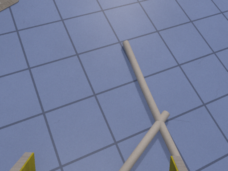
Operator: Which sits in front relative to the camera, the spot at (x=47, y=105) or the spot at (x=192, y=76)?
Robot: The spot at (x=47, y=105).
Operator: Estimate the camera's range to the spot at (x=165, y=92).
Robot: 19.0 centimetres.
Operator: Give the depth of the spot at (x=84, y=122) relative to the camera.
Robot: 16.9 centimetres.
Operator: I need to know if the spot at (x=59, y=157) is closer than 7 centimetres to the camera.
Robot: No.
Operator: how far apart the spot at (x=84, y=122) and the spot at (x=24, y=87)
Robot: 5.8 centimetres.
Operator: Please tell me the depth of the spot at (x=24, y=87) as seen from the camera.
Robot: 17.6 centimetres.
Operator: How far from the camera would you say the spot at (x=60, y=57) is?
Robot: 19.3 centimetres.
